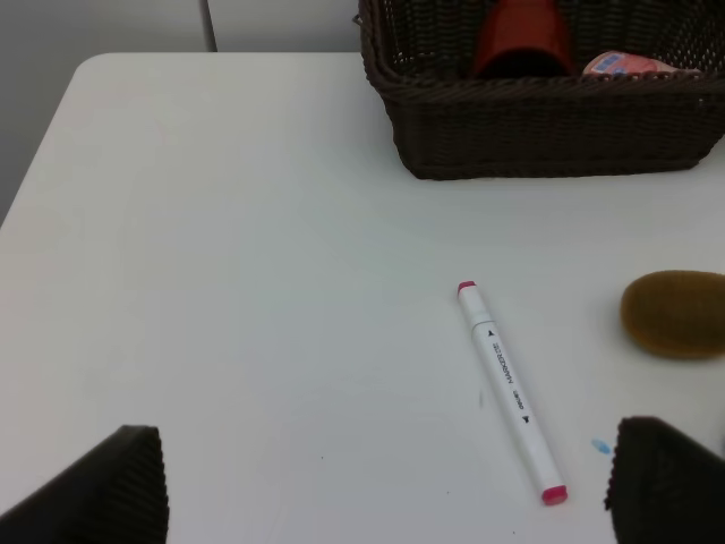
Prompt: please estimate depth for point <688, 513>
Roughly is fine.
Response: 4 in.

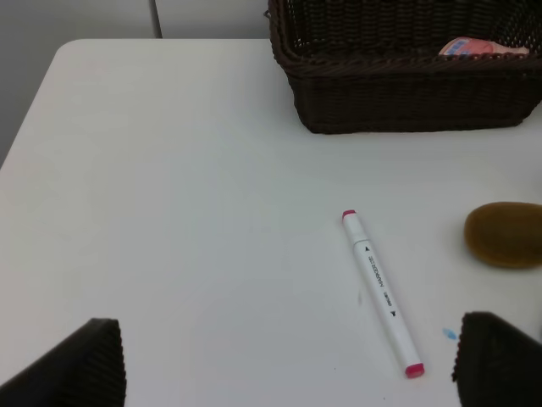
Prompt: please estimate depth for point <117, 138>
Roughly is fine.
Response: 22 in.

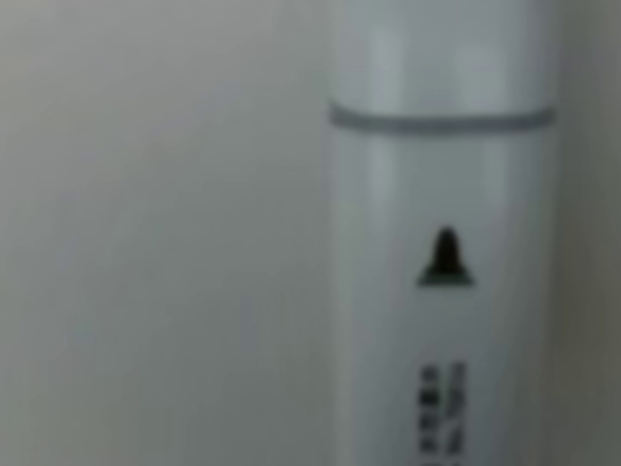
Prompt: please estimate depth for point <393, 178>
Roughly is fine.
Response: 4 in.

